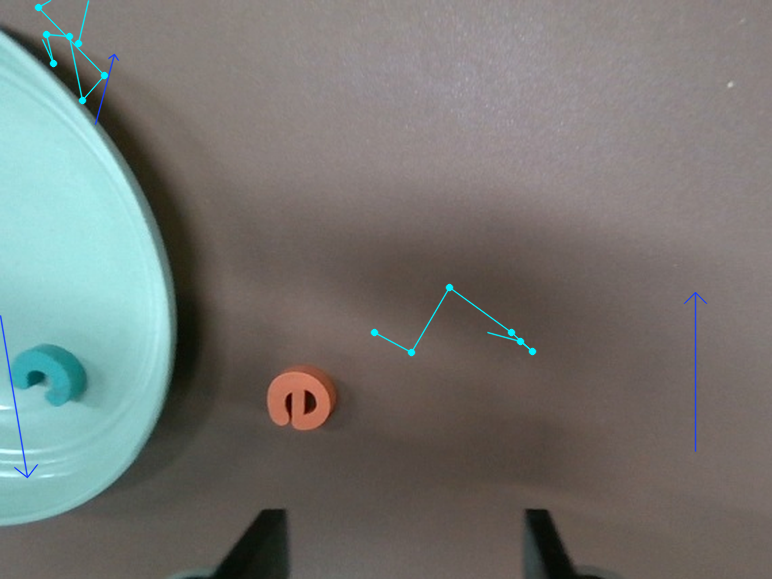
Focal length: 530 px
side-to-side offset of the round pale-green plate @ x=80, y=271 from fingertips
Something like 4.9 inches to the left.
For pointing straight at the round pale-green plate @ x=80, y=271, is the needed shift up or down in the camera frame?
Move the hand up.
